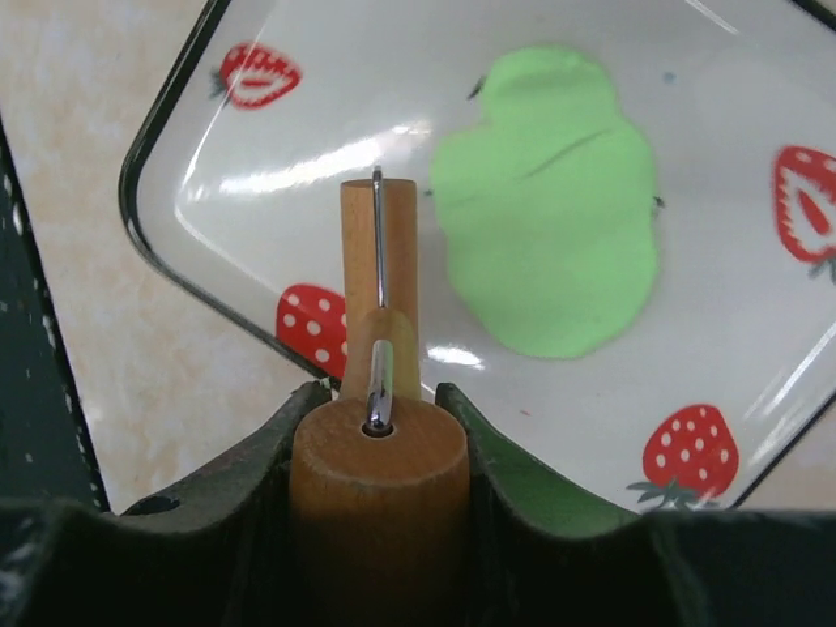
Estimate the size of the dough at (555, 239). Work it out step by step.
Physical size ~ 15.2 cm
Edge pixels: (518, 49), (578, 356)
Size in pixels = sqrt((578 - 518)**2 + (356 - 49)**2) = 313 px
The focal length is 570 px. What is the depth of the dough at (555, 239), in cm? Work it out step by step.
Distance from the camera = focal length * physical size / size in pixels = 570 * 15.2 / 313 = 27.7 cm
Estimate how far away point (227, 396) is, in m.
0.317
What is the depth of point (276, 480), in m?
0.087
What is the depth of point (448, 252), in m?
0.286
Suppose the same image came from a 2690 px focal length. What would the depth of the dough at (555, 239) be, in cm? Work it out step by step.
Distance from the camera = focal length * physical size / size in pixels = 2690 * 15.2 / 313 = 130.6 cm
